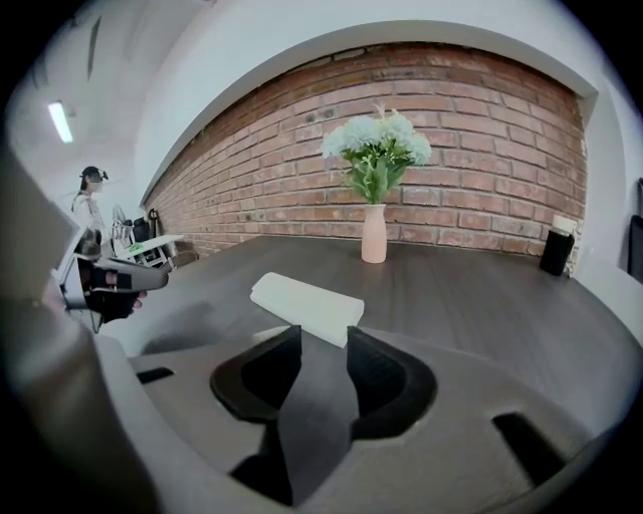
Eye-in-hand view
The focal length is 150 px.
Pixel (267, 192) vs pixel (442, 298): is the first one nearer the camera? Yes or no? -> no
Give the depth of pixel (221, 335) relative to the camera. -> Depth: 160 mm.
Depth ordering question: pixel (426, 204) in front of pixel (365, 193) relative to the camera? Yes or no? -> no
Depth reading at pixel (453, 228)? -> That's 382 mm.
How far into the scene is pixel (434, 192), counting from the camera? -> Approximately 376 mm.
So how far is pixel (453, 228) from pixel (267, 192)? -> I'd say 706 mm.
